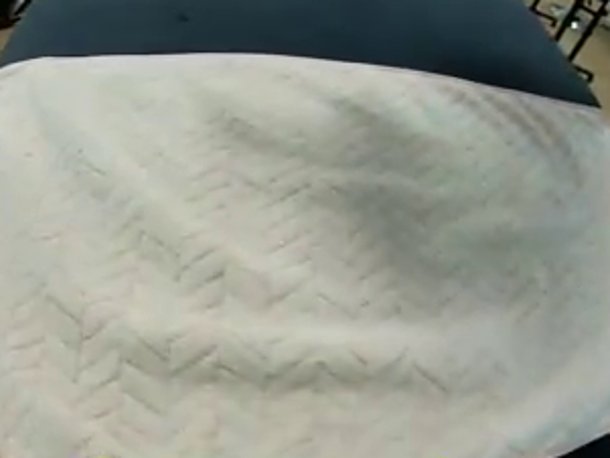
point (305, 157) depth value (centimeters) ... 29.0
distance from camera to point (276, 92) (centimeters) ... 32.1
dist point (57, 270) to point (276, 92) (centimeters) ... 20.3
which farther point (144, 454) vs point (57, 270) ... point (57, 270)
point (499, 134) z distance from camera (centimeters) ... 34.2
